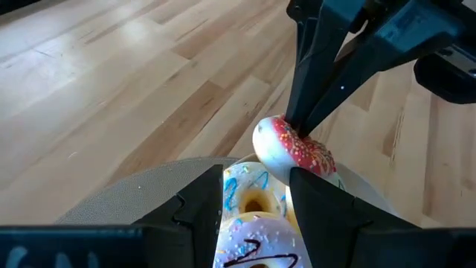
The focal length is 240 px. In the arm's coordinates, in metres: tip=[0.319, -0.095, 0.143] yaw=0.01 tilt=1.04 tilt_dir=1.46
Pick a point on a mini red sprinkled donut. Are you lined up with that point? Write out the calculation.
Mini red sprinkled donut: at (285, 152)
Spot straight below the gripper: (234, 227)
Gap right in the image ≈ 0.008 m
Gap up in the image ≈ 0.008 m
Image right, in the arm's axes = (cos(yaw), sin(yaw)) = (cos(0.01), sin(0.01)) = (1.000, 0.010)
Image up, in the arm's axes = (-sin(yaw), cos(yaw)) = (-0.010, 1.000)
Move = gap right × image right + gap up × image up = 0.008 × (1.000, 0.010) + 0.008 × (-0.010, 1.000) = (0.008, 0.008) m
Target = tip + move = (0.319, -0.095) + (0.008, 0.008) = (0.327, -0.087) m
Distance to move = √(0.008² + 0.008²) = 0.011 m
Lined up (within 0.02 m)? 0.011 < 0.02, so yes
